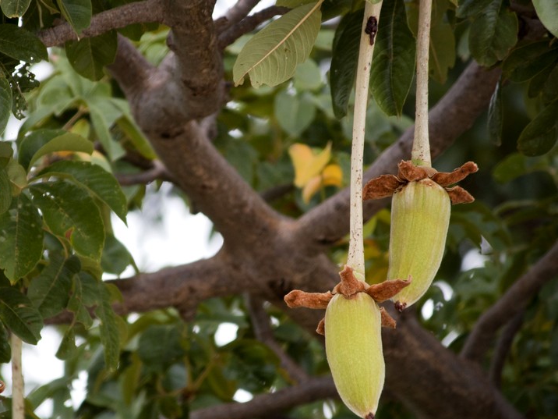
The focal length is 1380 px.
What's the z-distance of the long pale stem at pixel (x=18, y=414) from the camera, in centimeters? 149.6 cm, roughly.
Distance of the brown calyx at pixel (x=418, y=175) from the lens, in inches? 49.3 in from the camera.
